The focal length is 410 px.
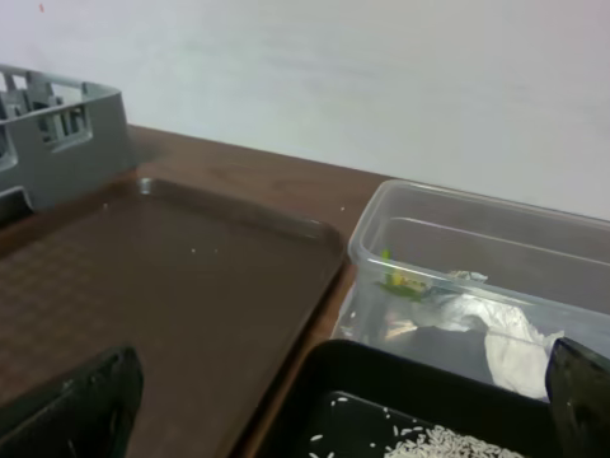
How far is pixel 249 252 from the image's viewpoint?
42.2 centimetres

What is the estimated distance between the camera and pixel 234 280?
38.4 cm

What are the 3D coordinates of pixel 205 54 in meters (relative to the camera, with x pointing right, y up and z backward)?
(-0.147, 0.260, -0.623)

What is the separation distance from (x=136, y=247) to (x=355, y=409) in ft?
0.882

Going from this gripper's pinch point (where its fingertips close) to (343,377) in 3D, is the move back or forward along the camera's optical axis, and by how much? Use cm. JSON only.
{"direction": "forward", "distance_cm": 18.5}

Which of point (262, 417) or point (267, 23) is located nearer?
point (262, 417)

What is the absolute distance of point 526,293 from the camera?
352 mm

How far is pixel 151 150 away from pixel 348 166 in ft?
0.982

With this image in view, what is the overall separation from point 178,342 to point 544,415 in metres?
0.253

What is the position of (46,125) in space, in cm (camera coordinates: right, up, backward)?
(-28.3, 11.4, -47.1)

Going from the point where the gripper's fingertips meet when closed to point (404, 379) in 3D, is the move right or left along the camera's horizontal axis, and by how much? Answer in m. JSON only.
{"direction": "right", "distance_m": 0.058}

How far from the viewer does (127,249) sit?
417 millimetres

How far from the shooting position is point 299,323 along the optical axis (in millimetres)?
331

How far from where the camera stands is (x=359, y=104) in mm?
578

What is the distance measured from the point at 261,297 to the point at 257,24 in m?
0.403

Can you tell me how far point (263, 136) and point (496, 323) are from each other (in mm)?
478

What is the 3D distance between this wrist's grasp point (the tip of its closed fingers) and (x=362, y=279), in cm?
17.5

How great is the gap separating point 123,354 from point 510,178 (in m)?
0.568

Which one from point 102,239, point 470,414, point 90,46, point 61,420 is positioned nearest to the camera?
point 61,420

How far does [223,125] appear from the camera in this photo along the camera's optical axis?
669 millimetres

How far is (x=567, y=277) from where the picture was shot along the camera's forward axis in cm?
33.4

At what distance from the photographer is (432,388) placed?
0.256 m

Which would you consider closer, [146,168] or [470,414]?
[470,414]

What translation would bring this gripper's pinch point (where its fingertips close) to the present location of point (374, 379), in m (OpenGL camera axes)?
(0.039, -0.066, -0.177)

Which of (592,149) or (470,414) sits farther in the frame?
(592,149)

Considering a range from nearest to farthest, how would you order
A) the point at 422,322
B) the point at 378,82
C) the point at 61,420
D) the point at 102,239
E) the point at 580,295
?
the point at 61,420 → the point at 422,322 → the point at 580,295 → the point at 102,239 → the point at 378,82

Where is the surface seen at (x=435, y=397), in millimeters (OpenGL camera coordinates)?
(83, -108, -257)
